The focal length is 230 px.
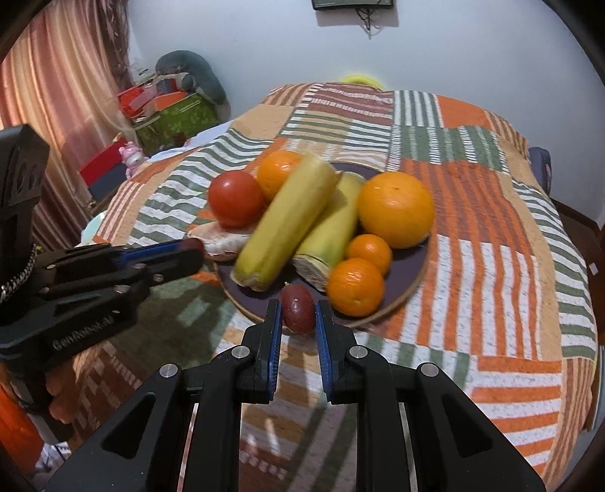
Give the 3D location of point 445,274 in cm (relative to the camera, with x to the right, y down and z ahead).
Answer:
(12.3, 1.9, 16.5)

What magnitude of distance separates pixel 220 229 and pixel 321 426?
17.2cm

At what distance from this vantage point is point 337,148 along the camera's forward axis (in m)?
0.352

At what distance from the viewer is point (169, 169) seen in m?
0.330

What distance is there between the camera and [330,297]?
0.473ft

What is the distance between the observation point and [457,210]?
8.09 inches

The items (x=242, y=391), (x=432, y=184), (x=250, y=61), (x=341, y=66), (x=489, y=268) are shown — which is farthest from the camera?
(x=250, y=61)

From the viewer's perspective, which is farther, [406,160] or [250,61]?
[250,61]

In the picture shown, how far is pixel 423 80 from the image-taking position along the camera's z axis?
826mm

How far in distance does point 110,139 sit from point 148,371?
1785 millimetres

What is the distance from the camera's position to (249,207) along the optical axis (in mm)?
183

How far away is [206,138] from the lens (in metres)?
0.771

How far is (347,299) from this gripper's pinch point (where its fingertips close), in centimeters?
3.1

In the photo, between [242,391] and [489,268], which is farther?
[489,268]

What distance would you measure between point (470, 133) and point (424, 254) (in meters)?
0.325

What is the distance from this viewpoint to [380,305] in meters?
0.147

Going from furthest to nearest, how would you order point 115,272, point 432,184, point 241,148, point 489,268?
point 241,148, point 432,184, point 489,268, point 115,272

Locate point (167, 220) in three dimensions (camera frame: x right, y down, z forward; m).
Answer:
(-0.158, -0.037, 0.255)

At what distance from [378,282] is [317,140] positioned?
0.316 m

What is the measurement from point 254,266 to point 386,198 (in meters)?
0.106

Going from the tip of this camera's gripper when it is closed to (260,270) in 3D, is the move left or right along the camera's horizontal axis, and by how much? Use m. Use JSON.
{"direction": "left", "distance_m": 0.026}

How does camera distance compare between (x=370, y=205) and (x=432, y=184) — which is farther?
(x=432, y=184)

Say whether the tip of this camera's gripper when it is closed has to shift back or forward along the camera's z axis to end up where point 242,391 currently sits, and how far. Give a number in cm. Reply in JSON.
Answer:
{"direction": "back", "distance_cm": 6.9}

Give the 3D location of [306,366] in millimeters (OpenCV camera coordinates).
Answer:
(7, 76, 140)

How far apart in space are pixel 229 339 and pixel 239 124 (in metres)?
0.407

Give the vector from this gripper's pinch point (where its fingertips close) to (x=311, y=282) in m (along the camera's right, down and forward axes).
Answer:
(0.010, -0.012, 0.048)

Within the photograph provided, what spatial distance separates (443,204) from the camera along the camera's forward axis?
0.217 metres
